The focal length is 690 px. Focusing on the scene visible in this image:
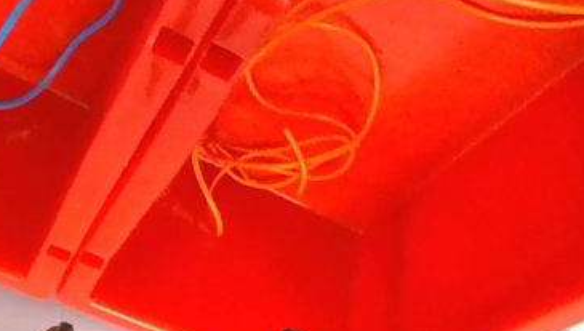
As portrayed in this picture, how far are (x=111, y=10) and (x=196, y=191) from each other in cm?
7.6

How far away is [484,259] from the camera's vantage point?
0.713 ft

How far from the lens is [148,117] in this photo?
14.7 centimetres

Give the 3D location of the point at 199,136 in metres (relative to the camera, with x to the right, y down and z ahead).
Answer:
(-0.021, -0.006, 0.153)

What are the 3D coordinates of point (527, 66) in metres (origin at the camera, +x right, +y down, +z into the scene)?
(0.069, -0.029, 0.225)

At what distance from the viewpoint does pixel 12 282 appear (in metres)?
0.208

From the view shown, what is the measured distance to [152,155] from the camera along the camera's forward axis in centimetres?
15.9

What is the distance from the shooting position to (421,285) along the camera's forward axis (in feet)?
0.781

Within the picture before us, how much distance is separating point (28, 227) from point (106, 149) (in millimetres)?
77

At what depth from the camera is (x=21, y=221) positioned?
0.216 m

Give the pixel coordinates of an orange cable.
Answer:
(300, 162)

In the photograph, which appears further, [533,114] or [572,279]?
[533,114]

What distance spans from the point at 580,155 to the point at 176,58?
122 millimetres

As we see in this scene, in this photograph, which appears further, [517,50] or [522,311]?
[517,50]

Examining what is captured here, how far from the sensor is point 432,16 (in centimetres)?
21.7

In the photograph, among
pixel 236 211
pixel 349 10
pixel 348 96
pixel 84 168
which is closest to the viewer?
pixel 84 168

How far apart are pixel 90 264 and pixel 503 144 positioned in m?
0.136

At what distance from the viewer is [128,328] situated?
0.225m
